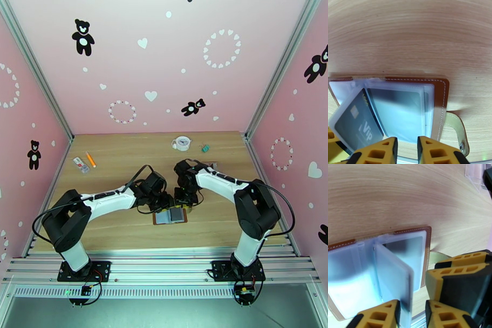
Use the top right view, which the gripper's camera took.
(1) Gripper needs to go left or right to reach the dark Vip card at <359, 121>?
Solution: left
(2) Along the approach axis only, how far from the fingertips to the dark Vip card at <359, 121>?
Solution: 20 millimeters
